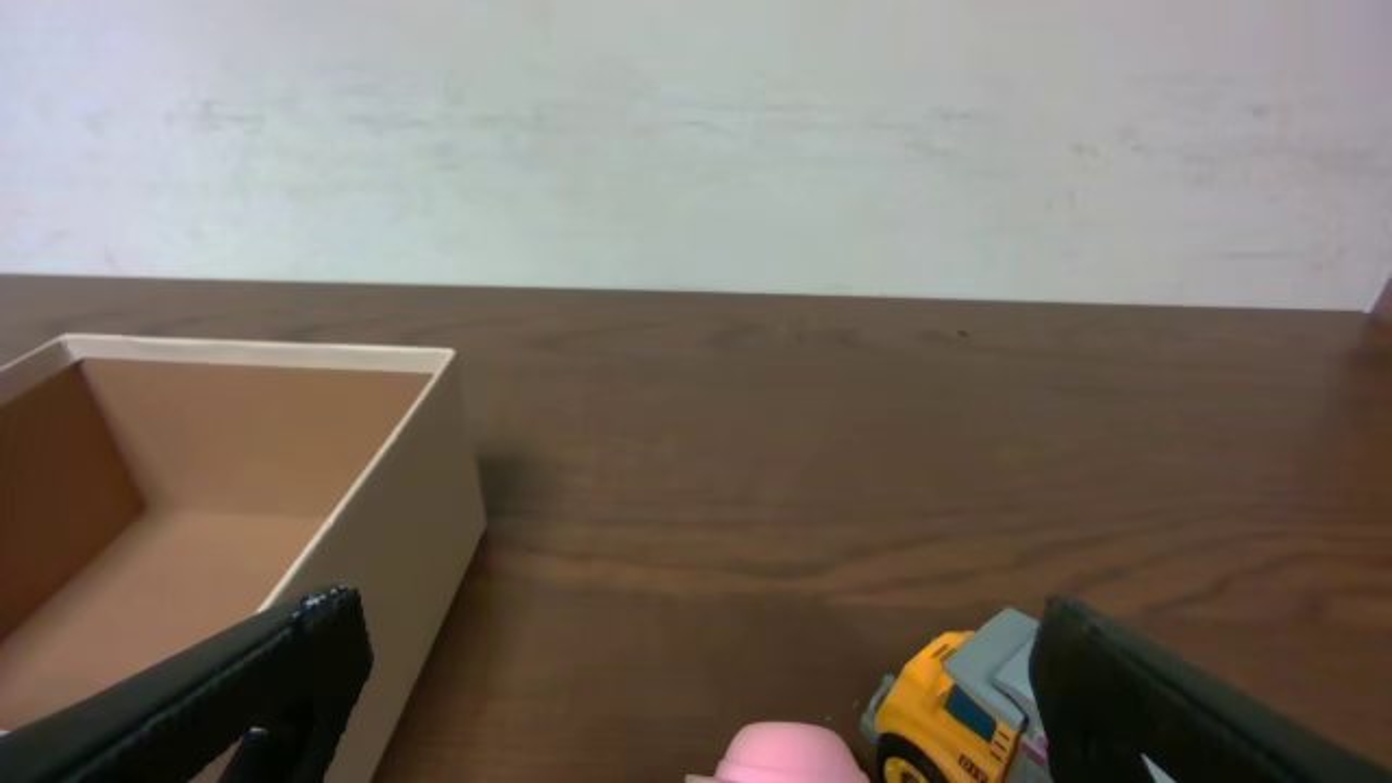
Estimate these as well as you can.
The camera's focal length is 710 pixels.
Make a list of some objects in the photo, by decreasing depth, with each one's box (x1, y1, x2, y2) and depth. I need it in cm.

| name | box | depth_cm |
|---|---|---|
| beige open box | [0, 335, 485, 781] | 36.0 |
| yellow toy truck | [861, 609, 1051, 783] | 21.1 |

